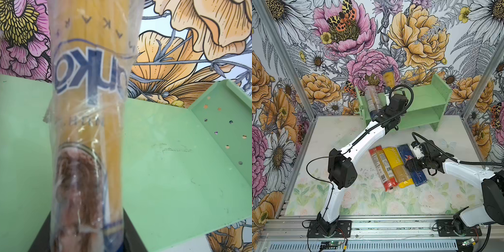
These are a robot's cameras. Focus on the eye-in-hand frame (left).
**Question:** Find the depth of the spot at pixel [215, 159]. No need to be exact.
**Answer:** 32 cm

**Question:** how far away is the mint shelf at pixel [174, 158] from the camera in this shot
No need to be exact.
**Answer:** 26 cm

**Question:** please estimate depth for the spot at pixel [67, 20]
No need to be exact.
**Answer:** 6 cm

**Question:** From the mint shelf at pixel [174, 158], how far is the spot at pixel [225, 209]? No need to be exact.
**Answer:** 8 cm

